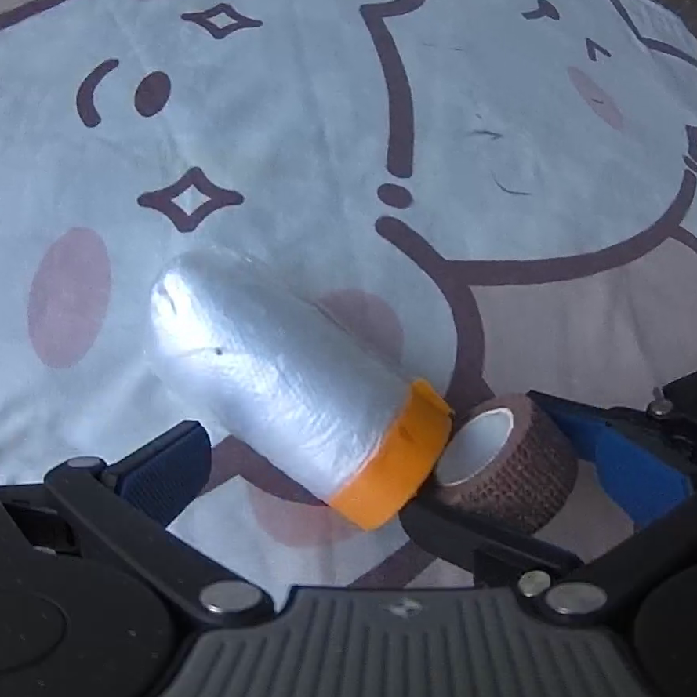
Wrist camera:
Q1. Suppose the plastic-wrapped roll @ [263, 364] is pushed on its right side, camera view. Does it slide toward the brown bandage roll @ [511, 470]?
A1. no

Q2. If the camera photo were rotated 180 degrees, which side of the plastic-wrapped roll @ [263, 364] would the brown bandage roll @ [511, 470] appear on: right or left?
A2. left

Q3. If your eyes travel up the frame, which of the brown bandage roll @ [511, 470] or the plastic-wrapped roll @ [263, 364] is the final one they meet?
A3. the plastic-wrapped roll

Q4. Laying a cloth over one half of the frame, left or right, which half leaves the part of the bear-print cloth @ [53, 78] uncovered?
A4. right

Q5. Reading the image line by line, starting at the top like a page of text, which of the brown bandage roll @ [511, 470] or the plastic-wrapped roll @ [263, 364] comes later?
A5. the brown bandage roll

